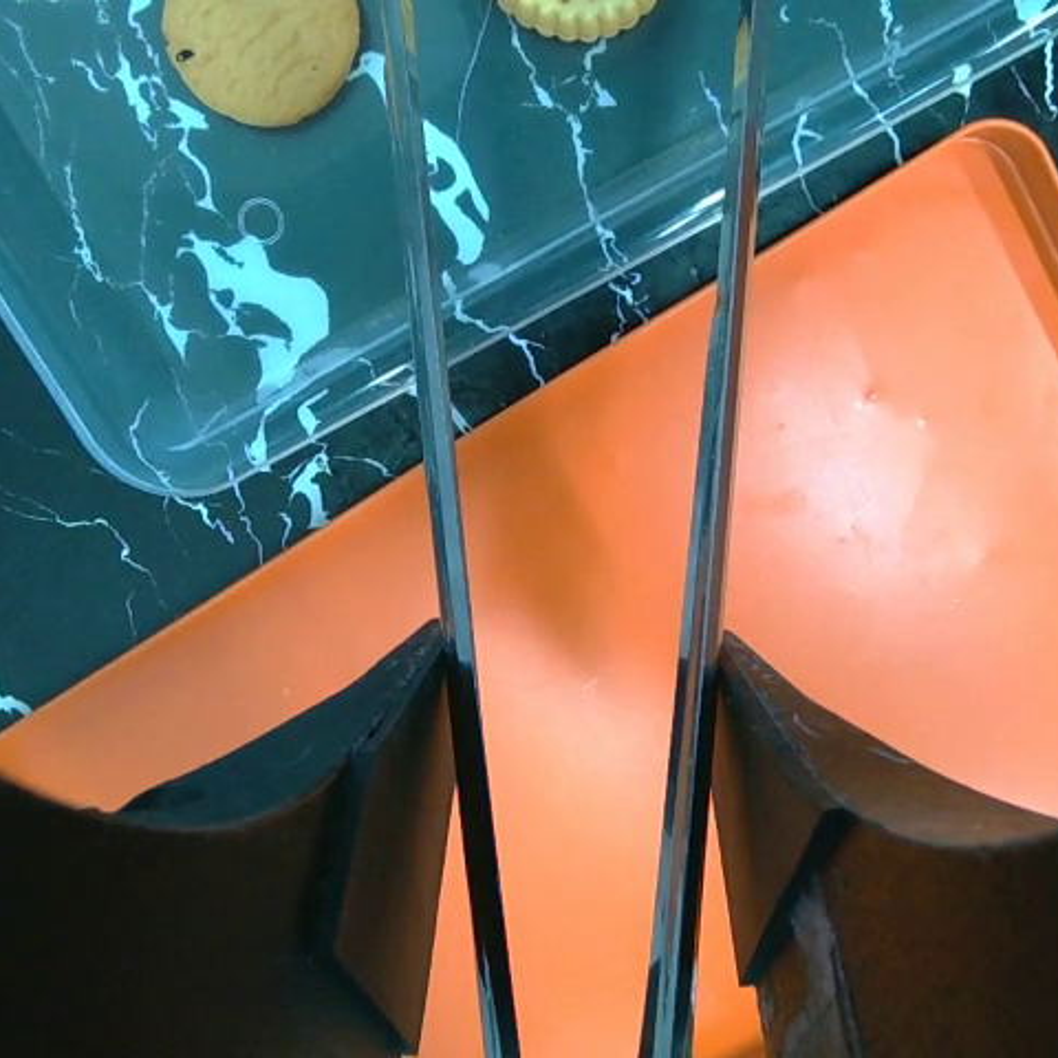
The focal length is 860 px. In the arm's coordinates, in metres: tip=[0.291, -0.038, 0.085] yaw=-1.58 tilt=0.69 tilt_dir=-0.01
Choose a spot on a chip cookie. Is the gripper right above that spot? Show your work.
Chip cookie: at (267, 65)
Where the gripper would land: (592, 563)
Error right in the image ≈ -0.073 m
Error up in the image ≈ 0.114 m
Image right, in the arm's axes = (cos(yaw), sin(yaw)) = (cos(-1.58), sin(-1.58)) = (-0.009, -1.000)
Image up, in the arm's axes = (-sin(yaw), cos(yaw)) = (1.000, -0.009)
Move = error right × image right + error up × image up = -0.073 × (-0.009, -1.000) + 0.114 × (1.000, -0.009) = (0.115, 0.072) m
New position = tip + move = (0.291, -0.038) + (0.115, 0.072) = (0.406, 0.034) m
Length of the move = √(0.115² + 0.072²) = 0.136 m
Lined up (within 0.02 m)? 0.136 ≥ 0.02, so no
